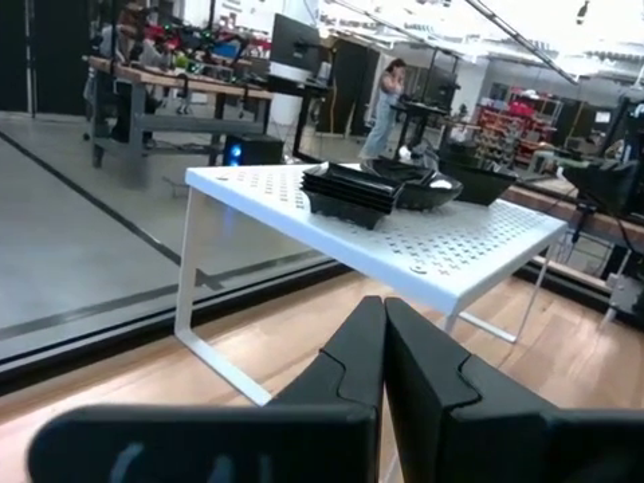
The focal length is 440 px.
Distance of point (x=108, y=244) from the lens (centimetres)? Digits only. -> 244
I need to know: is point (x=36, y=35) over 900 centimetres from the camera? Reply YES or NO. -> NO
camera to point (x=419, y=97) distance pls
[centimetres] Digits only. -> 434
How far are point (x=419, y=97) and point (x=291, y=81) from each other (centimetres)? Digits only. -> 128
